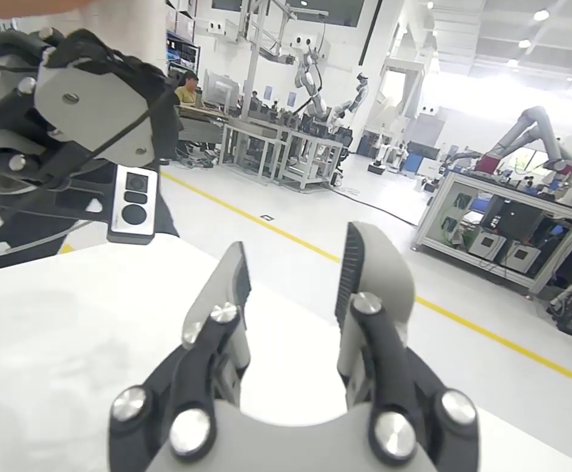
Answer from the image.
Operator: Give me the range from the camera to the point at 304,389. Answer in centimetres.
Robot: 36.6 centimetres
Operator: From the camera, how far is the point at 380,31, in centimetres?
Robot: 551.0 centimetres
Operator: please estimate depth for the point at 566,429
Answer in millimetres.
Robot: 1267 millimetres
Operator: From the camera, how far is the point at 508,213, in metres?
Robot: 2.703 metres
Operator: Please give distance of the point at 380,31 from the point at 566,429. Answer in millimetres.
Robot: 6684 millimetres
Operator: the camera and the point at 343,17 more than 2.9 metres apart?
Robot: yes
